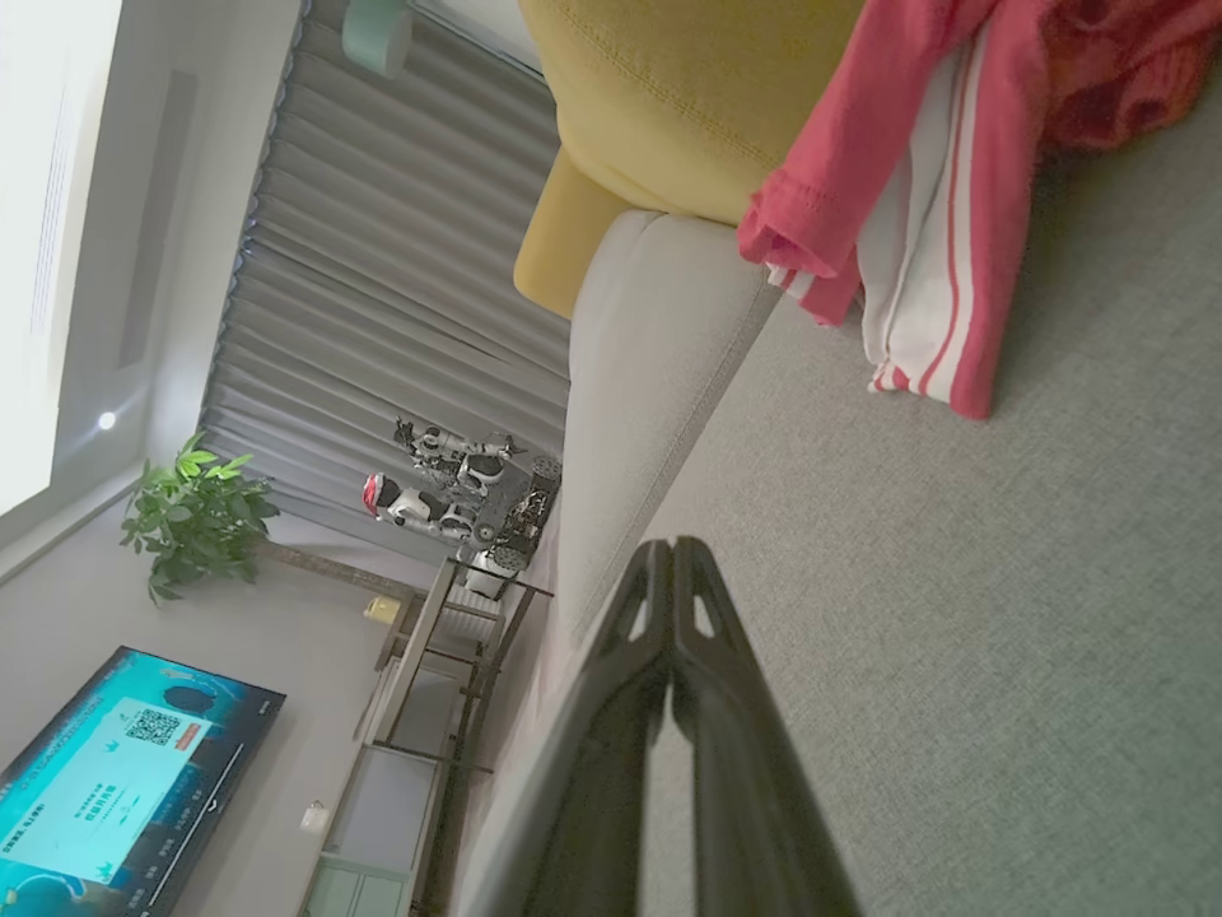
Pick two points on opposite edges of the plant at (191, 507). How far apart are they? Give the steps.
Actual span ≈ 65.4 cm
Edges: (169, 465), (229, 578)
Apparent span = √((229 - 169)² + (578 - 465)²) = 128 px
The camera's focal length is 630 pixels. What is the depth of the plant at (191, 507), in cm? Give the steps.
Depth = focal length · actual span / apparent span = 630 · 65.4 / 128 = 321.9 cm
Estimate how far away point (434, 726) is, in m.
2.78
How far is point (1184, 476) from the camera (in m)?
0.15
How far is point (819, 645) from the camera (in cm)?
23.9
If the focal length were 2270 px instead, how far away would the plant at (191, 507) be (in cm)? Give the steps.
Depth = focal length · actual span / apparent span = 2270 · 65.4 / 128 = 1159.8 cm
